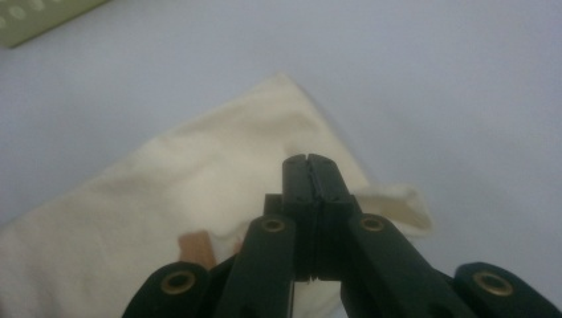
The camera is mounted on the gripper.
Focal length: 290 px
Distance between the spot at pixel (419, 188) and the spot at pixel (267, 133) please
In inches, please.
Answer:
3.7 in.
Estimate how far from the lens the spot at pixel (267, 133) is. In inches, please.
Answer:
7.1 in.
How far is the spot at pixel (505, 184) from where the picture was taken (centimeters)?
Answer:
16.0 cm.
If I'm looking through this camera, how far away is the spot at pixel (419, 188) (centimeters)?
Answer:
16.2 cm.
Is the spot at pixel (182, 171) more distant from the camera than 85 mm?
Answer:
Yes.
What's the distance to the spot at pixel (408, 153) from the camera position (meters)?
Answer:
0.172 m.
